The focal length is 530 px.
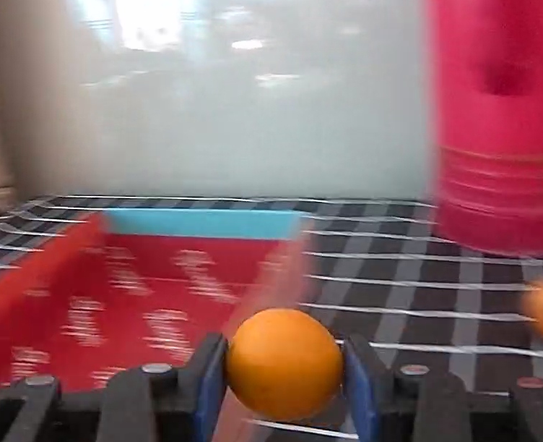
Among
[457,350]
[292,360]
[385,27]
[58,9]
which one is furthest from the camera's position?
[58,9]

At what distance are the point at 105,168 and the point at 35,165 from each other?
131 mm

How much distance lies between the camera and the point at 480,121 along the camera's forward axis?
14.26 inches

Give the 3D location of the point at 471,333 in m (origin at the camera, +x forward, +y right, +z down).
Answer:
(0.295, 0.117, 0.066)

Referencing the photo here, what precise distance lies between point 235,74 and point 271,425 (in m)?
0.409

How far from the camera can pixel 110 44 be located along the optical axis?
60.5cm

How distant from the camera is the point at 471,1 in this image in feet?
1.031

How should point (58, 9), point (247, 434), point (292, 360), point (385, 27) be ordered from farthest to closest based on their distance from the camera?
point (58, 9), point (385, 27), point (247, 434), point (292, 360)

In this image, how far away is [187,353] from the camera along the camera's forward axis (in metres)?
0.310

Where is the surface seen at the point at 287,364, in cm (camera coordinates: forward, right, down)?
(11.4, 0.3, 3.1)

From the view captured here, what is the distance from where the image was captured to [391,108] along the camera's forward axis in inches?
20.38

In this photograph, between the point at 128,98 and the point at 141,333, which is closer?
the point at 141,333

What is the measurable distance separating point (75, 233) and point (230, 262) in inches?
4.52

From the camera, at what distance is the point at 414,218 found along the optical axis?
470 millimetres

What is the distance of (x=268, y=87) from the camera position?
1.825ft

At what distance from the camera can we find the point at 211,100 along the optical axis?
0.584 meters

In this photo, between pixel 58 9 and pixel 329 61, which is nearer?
pixel 329 61

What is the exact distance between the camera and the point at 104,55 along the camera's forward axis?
61.4 cm

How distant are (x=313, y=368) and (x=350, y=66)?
45.0 cm

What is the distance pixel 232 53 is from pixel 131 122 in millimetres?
160

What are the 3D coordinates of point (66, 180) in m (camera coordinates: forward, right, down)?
(0.697, -0.281, -0.055)

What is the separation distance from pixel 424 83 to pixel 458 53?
0.147m

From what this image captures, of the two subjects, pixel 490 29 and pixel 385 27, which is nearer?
pixel 490 29
